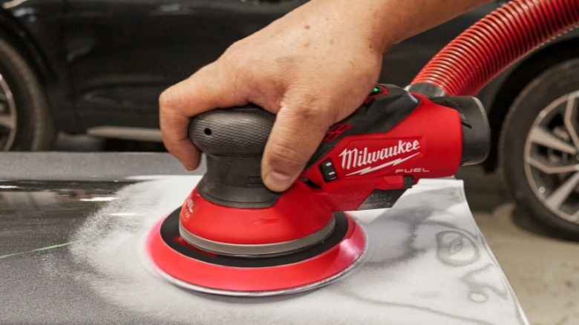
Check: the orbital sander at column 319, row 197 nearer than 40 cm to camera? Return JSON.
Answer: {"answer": false}
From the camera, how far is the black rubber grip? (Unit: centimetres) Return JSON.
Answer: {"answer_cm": 55.0}
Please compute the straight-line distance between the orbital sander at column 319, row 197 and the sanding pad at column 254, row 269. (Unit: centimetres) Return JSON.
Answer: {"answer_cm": 7.2}
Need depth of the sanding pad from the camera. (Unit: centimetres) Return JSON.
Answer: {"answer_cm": 57.2}
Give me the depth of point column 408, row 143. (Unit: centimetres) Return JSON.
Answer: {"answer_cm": 58.8}
